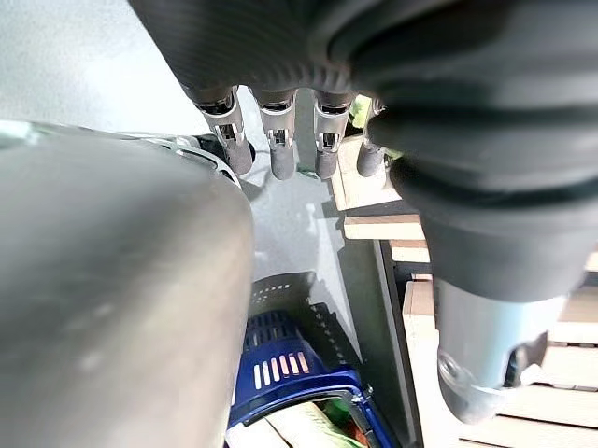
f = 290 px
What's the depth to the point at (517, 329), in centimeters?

6.3 centimeters

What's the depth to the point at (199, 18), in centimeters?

6.0 centimeters

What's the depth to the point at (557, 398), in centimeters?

44.1 centimeters

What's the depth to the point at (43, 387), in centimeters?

8.0 centimeters

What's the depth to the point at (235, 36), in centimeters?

6.3 centimeters

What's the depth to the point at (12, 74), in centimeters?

56.6 centimeters

